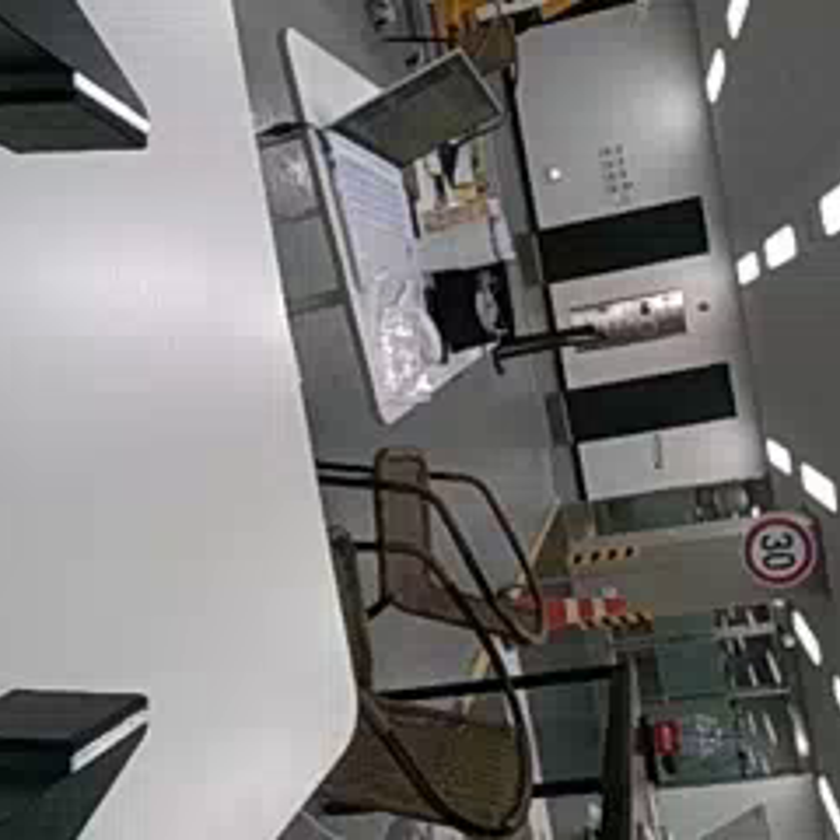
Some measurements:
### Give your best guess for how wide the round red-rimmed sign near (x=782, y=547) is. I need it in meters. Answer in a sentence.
Edge to edge, the round red-rimmed sign near (x=782, y=547) spans 0.424 meters.

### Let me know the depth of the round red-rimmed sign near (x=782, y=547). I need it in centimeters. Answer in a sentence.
The distance between the lens and the round red-rimmed sign near (x=782, y=547) is 466.9 centimeters.

